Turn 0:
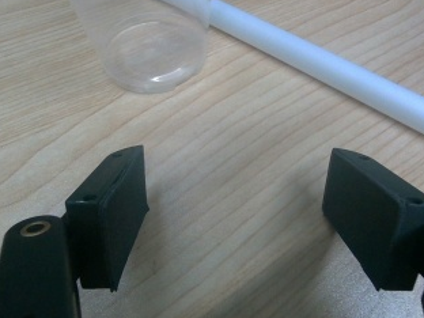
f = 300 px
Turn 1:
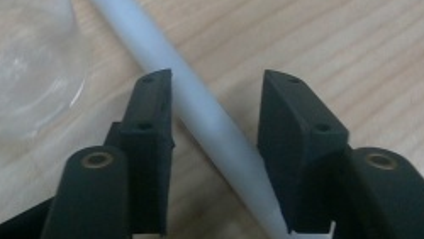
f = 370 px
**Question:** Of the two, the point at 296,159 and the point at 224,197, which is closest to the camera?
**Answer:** That's the point at 296,159.

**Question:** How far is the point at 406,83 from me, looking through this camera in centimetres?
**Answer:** 12.2 cm, roughly.

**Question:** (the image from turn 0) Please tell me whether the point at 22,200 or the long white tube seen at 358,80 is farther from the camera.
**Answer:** The long white tube seen at 358,80 is deeper.

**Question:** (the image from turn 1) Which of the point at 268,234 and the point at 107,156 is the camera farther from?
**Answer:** the point at 268,234

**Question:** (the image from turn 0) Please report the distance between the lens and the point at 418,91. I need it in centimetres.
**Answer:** Close to 13.3 cm.

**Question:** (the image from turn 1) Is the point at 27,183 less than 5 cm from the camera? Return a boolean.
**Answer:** false

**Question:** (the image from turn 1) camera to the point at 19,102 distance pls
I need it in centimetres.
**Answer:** The point at 19,102 sits about 9.5 cm away.

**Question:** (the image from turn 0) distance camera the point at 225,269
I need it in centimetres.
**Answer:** Roughly 9.5 cm from the viewpoint.

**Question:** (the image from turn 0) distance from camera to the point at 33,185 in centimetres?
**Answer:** Around 10.8 cm.

